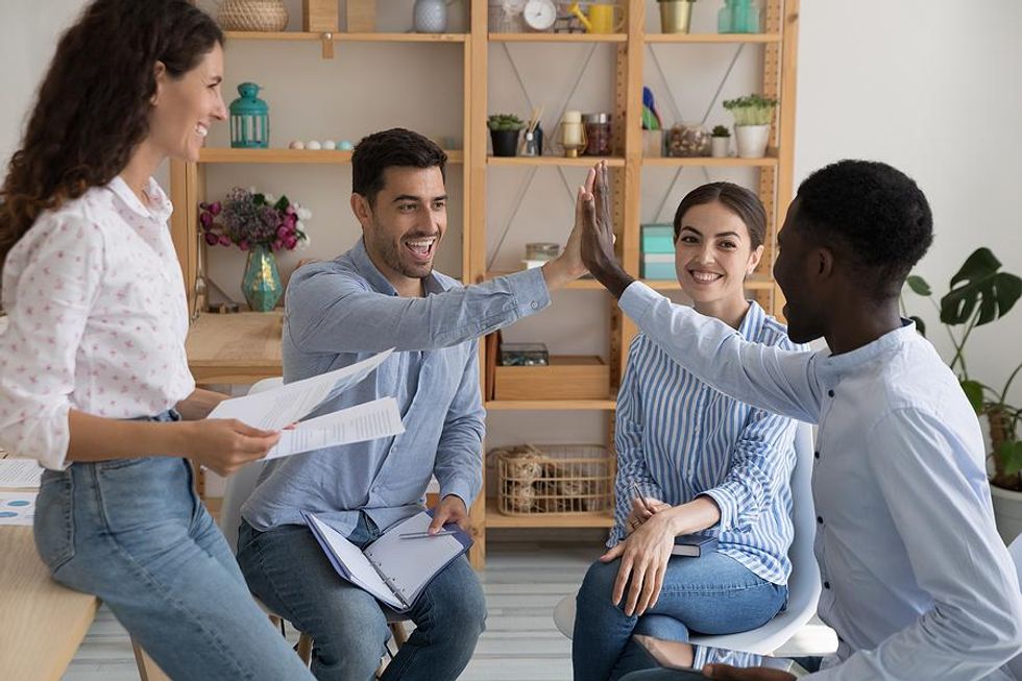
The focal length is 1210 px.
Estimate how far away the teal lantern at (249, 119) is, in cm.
378.7
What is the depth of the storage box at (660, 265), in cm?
384.4
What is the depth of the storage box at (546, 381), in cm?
386.5
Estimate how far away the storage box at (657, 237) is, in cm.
384.8
